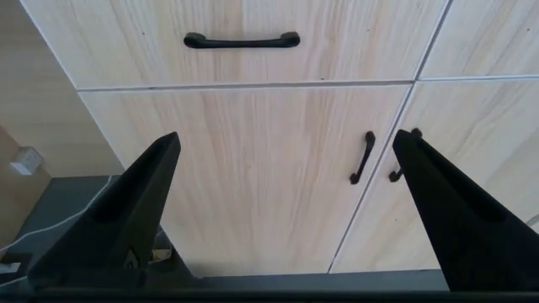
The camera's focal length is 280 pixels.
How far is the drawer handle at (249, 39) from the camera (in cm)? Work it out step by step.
Real span ≈ 13.2 cm
Edges: (184, 40), (300, 39)
Apparent span = sqrt((300 - 184)^2 + (40 - 39)^2) = 116 px
Distance from the camera = focal length * real span / apparent span = 280 * 13.2 / 116 = 31.9 cm
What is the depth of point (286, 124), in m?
0.443
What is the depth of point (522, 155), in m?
0.611
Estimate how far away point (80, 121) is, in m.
1.065
